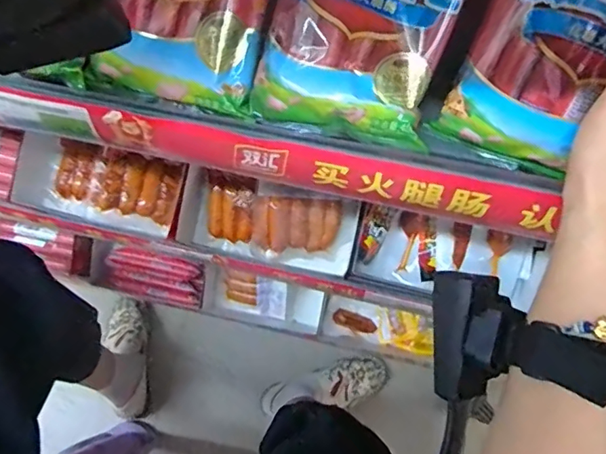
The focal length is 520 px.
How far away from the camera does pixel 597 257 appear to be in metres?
0.249

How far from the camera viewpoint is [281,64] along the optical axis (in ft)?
0.997

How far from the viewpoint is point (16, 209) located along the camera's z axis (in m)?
0.660

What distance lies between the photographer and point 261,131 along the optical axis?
33.2cm

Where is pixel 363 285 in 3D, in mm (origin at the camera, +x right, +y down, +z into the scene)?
(73, 70, 624)

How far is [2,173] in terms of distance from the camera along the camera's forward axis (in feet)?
2.117

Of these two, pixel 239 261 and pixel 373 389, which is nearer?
pixel 239 261

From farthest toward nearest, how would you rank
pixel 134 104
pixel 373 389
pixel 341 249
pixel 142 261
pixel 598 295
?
pixel 373 389 → pixel 142 261 → pixel 341 249 → pixel 134 104 → pixel 598 295

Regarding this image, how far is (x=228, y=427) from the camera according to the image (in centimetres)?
95.3

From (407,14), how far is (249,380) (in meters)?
0.823

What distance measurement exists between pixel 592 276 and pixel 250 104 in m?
0.215

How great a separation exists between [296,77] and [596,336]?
20.7cm

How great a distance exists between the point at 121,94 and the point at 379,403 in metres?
0.787

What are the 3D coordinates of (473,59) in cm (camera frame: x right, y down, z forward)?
(9.8, -9.6, 30.0)

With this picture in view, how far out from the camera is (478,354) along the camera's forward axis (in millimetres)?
273

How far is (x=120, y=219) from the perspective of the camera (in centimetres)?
62.3

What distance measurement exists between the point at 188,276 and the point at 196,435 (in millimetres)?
311

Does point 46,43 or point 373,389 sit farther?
point 373,389

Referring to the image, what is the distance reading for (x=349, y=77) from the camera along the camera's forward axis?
11.93 inches

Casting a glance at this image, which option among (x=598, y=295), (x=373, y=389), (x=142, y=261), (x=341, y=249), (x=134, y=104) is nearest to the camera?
(x=598, y=295)

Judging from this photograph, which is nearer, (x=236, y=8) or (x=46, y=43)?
(x=46, y=43)

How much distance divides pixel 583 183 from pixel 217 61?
212 millimetres

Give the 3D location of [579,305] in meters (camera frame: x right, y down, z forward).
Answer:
(0.131, 0.038, 0.248)
